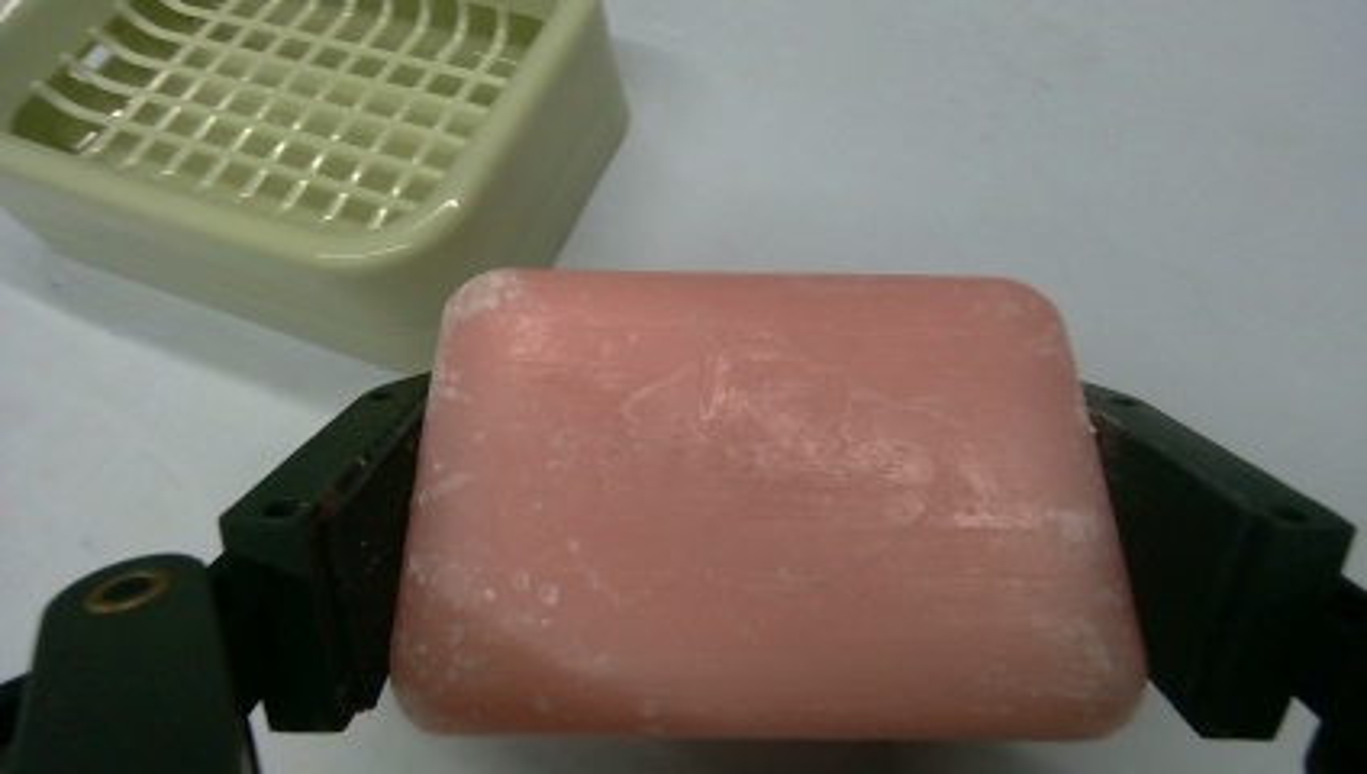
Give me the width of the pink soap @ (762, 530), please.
47 millimeters

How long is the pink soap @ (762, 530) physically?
70 millimeters

